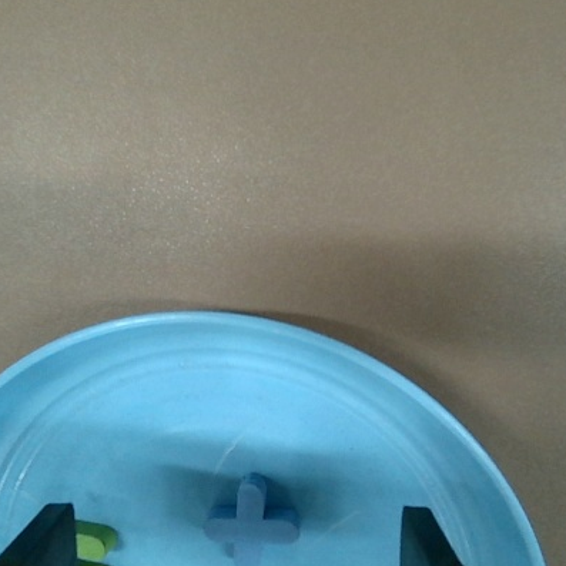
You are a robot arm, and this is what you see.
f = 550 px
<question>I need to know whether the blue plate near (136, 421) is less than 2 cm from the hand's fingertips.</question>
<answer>no</answer>
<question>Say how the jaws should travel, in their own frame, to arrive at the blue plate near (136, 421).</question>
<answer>left by 3.4 cm, up by 3.0 cm, forward by 1.8 cm</answer>
